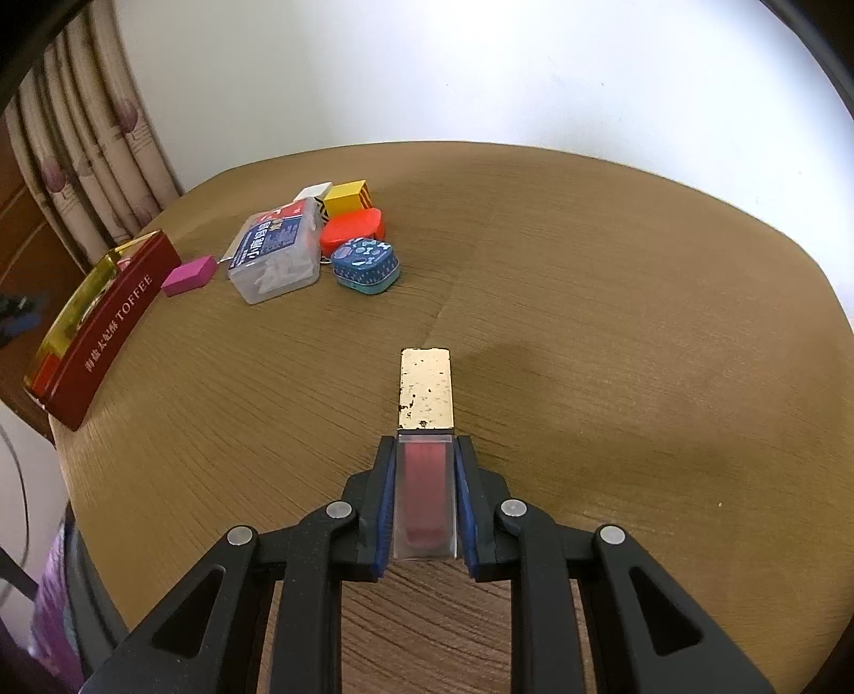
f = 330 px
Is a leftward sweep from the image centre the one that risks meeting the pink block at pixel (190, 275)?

yes

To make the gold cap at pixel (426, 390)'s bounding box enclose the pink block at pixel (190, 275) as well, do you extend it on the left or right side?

left

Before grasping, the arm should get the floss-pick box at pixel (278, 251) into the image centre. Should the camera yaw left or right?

left

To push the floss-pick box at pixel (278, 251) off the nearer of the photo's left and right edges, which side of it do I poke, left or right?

right

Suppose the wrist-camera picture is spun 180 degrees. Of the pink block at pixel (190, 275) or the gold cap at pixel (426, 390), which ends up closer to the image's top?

the gold cap

